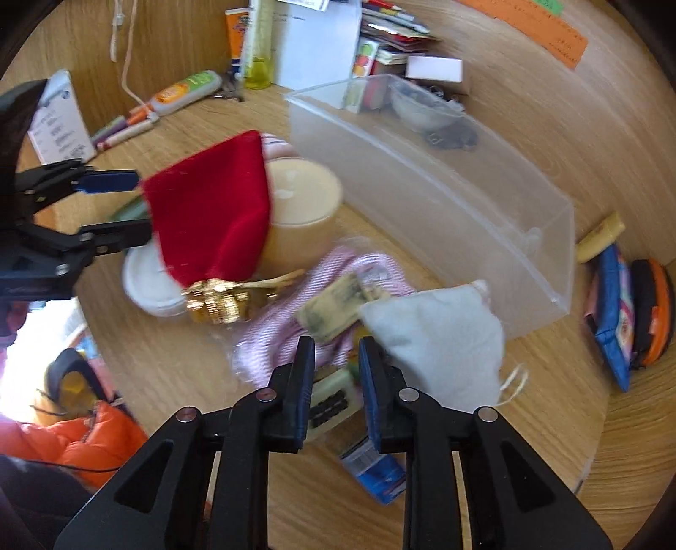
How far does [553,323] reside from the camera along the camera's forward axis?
204mm

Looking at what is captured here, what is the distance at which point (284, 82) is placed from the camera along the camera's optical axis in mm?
314

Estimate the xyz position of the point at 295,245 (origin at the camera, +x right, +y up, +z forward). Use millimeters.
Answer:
(-20, 19, 137)

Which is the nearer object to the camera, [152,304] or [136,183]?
[152,304]

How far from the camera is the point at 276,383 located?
8.5cm

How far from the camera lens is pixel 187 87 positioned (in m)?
0.25

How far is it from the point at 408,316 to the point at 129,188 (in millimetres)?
229

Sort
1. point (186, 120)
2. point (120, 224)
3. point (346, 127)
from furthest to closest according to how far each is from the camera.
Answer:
1. point (186, 120)
2. point (346, 127)
3. point (120, 224)

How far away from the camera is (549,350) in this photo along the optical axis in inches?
7.47

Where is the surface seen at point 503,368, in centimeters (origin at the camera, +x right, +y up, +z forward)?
(14.1, -7.2, 17.5)

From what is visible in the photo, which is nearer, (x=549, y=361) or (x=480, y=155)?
(x=549, y=361)

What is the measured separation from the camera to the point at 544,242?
20.5cm

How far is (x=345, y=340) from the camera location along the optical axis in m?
0.14

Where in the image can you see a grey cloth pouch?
(443,337)

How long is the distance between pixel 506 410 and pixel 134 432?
274mm

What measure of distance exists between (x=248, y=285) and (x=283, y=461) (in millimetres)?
106

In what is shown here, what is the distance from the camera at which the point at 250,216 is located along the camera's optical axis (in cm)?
11.0

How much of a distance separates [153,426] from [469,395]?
18.6 cm
